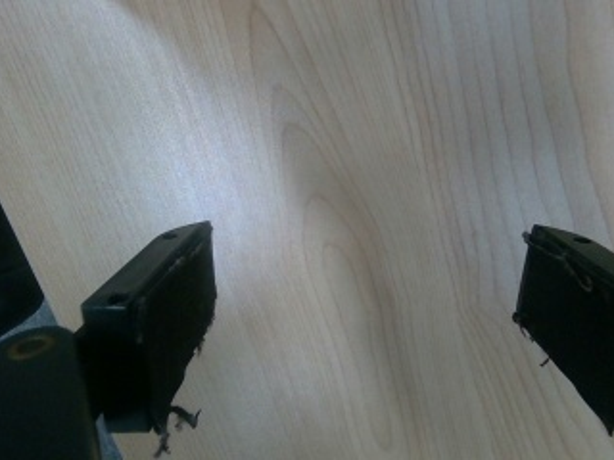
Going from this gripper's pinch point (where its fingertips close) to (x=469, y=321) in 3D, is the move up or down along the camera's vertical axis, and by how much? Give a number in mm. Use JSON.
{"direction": "down", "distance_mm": 34}

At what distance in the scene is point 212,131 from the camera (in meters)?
0.17

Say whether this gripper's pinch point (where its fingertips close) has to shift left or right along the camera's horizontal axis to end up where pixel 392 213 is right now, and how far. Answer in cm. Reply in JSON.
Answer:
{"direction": "right", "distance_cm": 2.2}

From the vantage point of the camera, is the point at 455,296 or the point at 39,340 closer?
the point at 39,340

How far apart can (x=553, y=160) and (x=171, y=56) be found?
0.518 feet

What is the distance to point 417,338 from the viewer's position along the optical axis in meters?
0.18

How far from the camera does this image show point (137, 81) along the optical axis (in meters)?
0.17

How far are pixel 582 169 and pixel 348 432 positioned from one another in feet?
0.51

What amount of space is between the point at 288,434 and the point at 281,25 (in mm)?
177

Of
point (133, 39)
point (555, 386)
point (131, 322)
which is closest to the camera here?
point (131, 322)

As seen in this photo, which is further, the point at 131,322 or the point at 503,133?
the point at 503,133

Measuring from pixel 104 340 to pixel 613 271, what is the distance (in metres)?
0.09

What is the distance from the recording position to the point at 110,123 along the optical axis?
169 millimetres

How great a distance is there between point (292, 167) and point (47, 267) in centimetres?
11.4

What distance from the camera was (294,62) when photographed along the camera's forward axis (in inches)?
6.39

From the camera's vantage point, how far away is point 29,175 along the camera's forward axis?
0.17 meters

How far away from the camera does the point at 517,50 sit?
0.517 feet

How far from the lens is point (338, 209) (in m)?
0.17

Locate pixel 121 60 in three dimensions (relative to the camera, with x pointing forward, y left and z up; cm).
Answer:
(16.5, 7.2, 6.6)

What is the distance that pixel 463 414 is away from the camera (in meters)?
0.19

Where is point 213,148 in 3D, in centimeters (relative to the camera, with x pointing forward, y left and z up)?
(17.0, 3.7, 3.3)

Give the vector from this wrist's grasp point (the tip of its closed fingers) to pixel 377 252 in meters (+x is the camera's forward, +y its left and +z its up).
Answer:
(0.064, -0.016, -0.003)

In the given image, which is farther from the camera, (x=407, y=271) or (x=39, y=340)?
(x=407, y=271)

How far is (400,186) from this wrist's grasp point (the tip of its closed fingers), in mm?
68

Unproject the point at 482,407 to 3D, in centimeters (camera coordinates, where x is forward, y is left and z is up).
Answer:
(18.9, -8.2, -8.2)

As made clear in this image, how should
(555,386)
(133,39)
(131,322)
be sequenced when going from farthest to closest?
(555,386), (133,39), (131,322)
